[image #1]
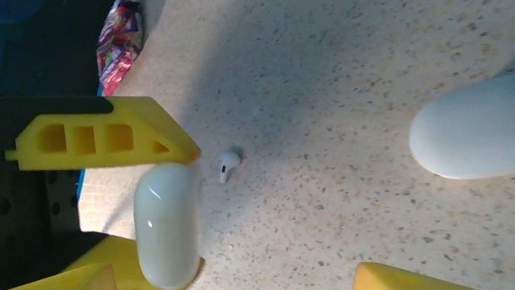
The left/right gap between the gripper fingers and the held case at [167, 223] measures 0.02 metres to the left.
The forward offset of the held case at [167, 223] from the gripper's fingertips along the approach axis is 0.02 metres.
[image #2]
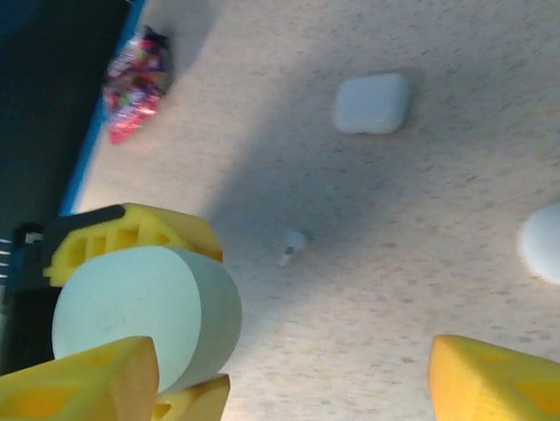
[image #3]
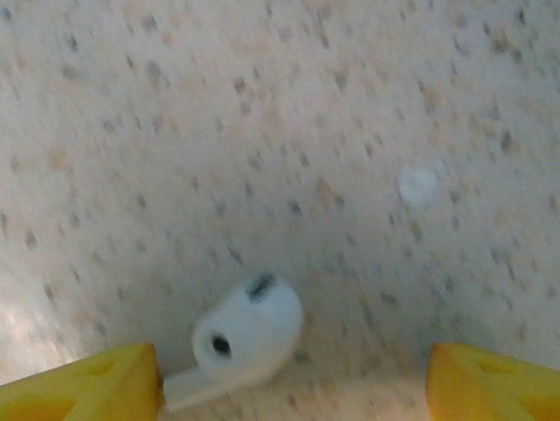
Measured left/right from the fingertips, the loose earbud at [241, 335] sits 0.01 metres to the left.
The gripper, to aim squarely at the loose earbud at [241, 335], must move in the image up.
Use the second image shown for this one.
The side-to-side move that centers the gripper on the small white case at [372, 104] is 0.06 metres to the right.
